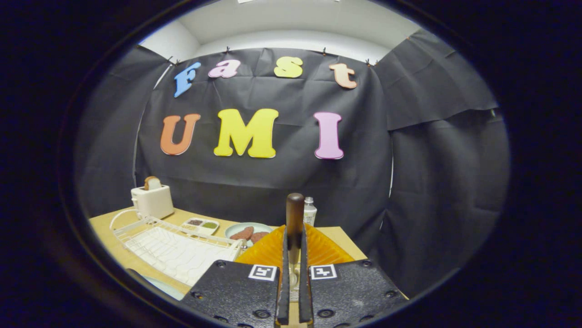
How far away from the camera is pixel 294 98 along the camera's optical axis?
0.745 metres

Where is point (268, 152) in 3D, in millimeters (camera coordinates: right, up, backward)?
(-136, 86, -727)

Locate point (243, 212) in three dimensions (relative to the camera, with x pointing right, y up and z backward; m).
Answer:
(-0.268, -0.271, -0.703)

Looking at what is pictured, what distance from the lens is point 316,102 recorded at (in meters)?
0.750

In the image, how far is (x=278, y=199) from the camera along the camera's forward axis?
2.364ft

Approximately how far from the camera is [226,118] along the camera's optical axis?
2.320 feet

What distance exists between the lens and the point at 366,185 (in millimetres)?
738

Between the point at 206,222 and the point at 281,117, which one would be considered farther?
the point at 281,117

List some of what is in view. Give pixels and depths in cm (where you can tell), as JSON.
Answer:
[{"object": "white wire dish rack", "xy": [172, 248]}, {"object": "amber ribbed basket", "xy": [272, 251]}, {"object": "small two-compartment dish", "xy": [201, 225], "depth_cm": 49.0}, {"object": "small bottle", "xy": [309, 210], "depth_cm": 43.7}, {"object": "pale green plate", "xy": [236, 229], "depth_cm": 51.4}, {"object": "wooden table", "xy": [107, 235]}]

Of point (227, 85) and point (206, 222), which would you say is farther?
point (227, 85)

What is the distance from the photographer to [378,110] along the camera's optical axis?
756 mm

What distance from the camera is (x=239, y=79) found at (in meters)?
0.704

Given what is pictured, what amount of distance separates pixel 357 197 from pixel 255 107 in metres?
0.790

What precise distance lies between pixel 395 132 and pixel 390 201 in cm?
46.7

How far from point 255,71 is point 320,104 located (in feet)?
1.617

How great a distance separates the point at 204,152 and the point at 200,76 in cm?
67.3

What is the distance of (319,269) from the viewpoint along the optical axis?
0.057m

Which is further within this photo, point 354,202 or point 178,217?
point 354,202
